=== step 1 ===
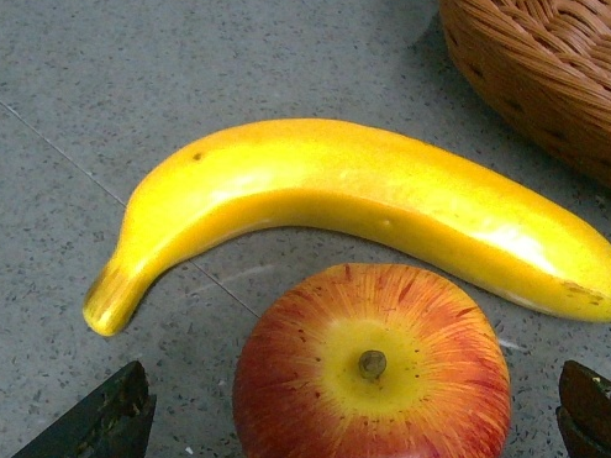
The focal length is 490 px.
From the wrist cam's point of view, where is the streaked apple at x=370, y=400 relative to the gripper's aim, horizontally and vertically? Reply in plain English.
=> 0.2 inches right and 0.3 inches down, roughly.
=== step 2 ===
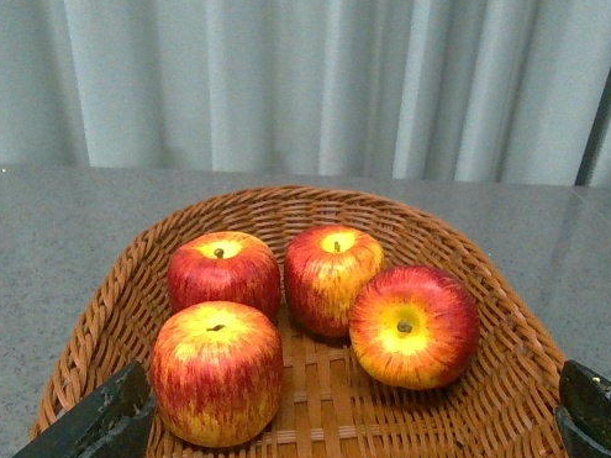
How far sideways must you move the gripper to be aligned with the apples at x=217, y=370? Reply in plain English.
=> Approximately 1.8 inches left.
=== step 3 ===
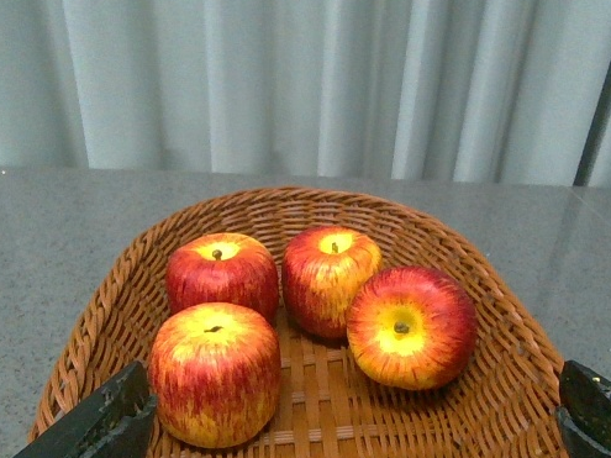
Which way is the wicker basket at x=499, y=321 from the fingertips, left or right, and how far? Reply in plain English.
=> For the wicker basket at x=499, y=321: 4.1 inches right.
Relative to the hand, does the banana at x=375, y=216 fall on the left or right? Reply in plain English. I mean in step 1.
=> Right!
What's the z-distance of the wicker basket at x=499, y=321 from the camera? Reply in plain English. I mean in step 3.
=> About 11.1 inches.
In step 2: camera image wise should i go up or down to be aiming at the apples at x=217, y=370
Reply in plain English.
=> Move down in the image.
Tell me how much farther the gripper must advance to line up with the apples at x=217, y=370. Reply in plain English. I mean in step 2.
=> Roughly 3.7 inches ahead of the tips.
